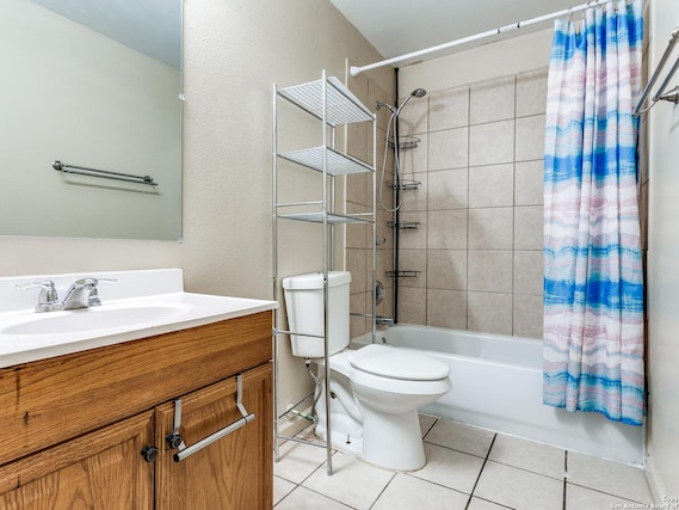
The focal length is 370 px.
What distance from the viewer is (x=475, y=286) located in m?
2.66

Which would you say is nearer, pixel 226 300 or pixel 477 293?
pixel 226 300

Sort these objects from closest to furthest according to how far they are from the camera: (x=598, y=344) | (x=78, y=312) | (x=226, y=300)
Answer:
1. (x=78, y=312)
2. (x=226, y=300)
3. (x=598, y=344)

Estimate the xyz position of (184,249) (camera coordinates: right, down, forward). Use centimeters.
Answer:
(-55, -2, 131)

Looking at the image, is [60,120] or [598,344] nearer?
[60,120]

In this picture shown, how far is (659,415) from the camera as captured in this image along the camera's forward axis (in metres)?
1.45

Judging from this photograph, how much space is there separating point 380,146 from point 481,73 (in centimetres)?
86

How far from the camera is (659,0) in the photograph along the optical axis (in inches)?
59.6

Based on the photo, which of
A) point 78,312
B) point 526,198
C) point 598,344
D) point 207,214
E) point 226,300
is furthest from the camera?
point 526,198

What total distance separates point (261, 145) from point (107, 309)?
97cm

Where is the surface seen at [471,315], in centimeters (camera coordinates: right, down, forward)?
(94, 43, 266)

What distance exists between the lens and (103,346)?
0.65 meters

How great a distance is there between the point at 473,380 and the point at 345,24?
85.8 inches

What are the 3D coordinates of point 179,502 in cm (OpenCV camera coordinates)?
(-34, 53, 79)

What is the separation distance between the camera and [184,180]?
1.31m

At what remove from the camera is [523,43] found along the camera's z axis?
2.51 meters

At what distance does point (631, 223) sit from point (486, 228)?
104cm

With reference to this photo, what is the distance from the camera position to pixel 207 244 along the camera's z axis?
1.39 metres

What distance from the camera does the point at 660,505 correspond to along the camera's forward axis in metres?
1.33

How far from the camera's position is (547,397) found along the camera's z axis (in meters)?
1.76

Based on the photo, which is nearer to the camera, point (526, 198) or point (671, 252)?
point (671, 252)

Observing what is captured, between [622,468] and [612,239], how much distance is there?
98 centimetres

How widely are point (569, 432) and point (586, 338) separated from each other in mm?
467
